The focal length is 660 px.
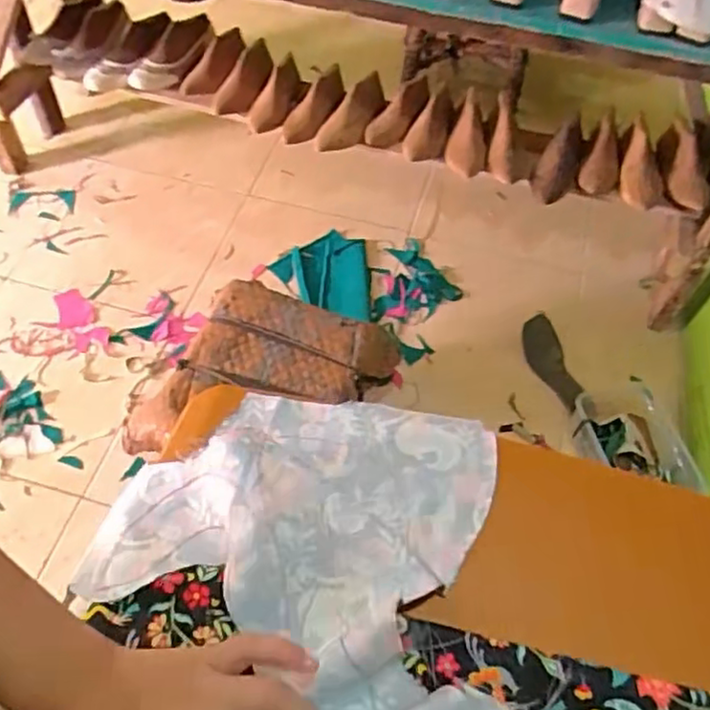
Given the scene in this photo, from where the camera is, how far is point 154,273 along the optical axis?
1.43 m

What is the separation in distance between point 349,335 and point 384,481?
628 mm

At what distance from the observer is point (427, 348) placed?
51.58 inches

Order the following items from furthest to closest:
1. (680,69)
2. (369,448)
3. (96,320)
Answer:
(96,320) → (680,69) → (369,448)

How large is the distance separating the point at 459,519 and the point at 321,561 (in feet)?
0.31

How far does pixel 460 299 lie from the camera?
1.39 m

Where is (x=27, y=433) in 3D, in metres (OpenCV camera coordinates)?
(-0.600, 0.144, 1.212)

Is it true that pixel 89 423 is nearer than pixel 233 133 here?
Yes

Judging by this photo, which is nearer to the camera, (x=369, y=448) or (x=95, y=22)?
(x=369, y=448)

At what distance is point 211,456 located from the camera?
1.330ft

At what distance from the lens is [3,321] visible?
4.430 feet

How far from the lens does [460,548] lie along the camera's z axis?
0.41m

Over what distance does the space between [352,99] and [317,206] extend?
28.5cm

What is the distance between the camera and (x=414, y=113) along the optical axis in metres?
1.31

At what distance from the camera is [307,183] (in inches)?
61.84

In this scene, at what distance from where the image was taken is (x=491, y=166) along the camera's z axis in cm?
130.8

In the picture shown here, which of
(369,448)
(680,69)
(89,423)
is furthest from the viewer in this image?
(89,423)

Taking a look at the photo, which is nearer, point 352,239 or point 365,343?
point 365,343

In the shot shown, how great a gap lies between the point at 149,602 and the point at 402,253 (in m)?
1.16

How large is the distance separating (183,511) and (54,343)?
1.04m

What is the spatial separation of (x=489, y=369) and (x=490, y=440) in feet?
2.89

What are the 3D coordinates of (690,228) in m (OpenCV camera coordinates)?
(0.620, -0.234, 1.224)

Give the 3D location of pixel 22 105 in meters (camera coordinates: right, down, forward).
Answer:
(-0.779, -0.584, 1.552)
